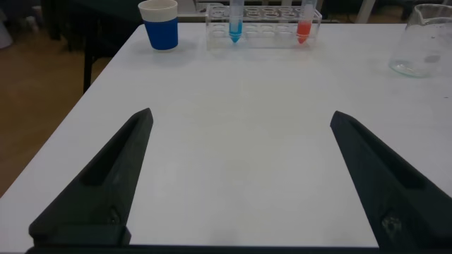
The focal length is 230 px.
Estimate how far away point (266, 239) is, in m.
0.21
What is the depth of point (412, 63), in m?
0.41
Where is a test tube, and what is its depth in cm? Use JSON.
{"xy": [234, 17], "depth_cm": 46.3}
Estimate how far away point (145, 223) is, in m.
0.23
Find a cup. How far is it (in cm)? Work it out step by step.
Pixel: (164, 34)
Endpoints: (145, 25), (176, 25)
Apparent span = 176 − 145 = 31 px
Actual span ≈ 6.3 cm
Distance = focal length × actual span / apparent span = 230 × 6.3 / 31 = 46.7 cm
